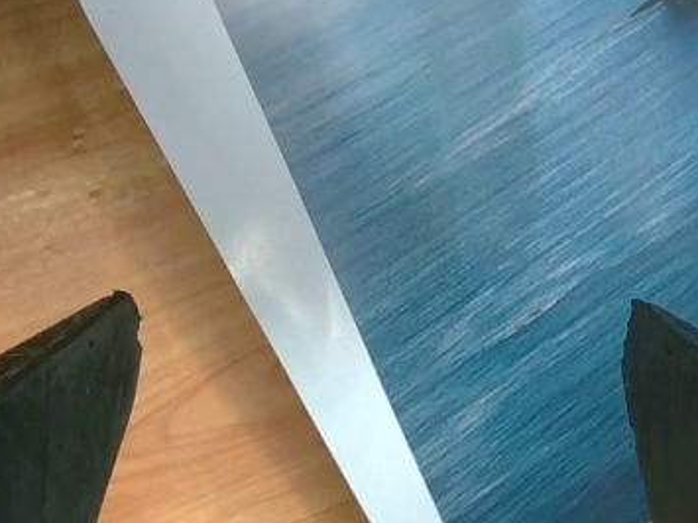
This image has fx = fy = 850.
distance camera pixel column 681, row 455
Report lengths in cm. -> 11.8 cm
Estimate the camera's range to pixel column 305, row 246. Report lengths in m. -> 0.154 m
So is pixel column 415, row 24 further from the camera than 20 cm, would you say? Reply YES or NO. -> NO
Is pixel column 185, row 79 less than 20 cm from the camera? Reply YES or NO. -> YES
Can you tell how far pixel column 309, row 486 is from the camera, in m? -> 0.251 m
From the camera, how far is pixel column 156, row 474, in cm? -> 22.6 cm
